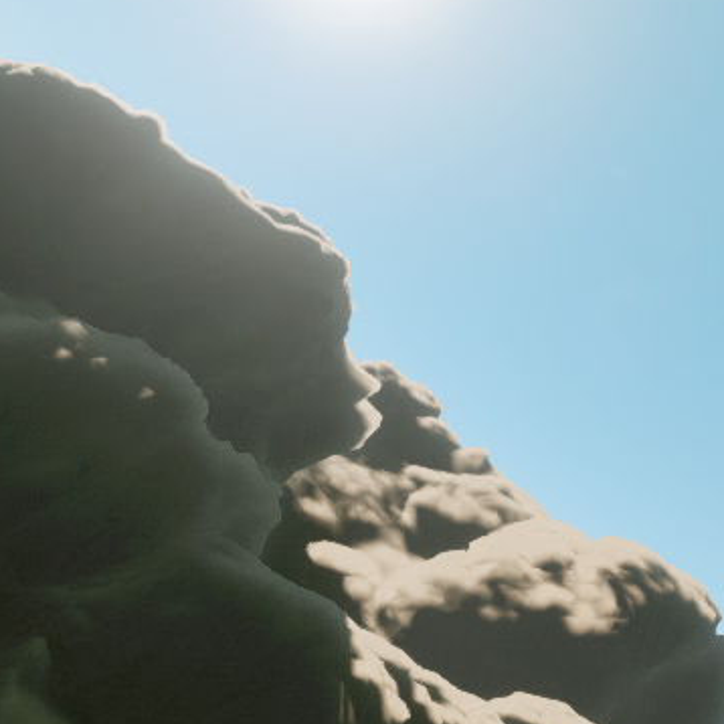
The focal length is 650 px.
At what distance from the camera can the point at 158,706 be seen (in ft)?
104

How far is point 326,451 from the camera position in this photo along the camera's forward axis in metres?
72.2

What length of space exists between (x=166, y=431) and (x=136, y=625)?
8.90 metres

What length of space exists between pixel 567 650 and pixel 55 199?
7636 cm

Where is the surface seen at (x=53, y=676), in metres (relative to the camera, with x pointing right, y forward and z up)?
(-12.70, 30.11, -12.65)

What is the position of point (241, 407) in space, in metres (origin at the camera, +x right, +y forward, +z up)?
(-10.15, 57.09, -3.42)

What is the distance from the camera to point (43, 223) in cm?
4864

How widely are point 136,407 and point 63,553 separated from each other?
21.9ft

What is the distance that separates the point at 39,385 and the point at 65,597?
35.2 feet

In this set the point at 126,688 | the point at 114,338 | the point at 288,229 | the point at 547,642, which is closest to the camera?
the point at 126,688

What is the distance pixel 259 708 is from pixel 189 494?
10658 mm

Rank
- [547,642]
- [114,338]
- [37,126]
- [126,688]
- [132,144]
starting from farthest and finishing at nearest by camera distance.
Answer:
[547,642]
[132,144]
[37,126]
[114,338]
[126,688]

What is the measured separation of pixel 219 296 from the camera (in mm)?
50881

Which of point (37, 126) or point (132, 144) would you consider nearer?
point (37, 126)

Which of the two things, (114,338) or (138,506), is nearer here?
(138,506)

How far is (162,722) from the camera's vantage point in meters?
31.7

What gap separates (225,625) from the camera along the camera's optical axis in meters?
34.6

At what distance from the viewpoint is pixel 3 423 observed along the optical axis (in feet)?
96.6

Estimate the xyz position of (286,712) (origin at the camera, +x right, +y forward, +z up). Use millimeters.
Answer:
(-3536, 34550, -16469)

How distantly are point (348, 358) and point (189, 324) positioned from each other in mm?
21806

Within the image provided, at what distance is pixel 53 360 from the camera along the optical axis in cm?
3044

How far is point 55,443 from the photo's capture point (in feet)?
102

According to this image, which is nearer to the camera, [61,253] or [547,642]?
[61,253]
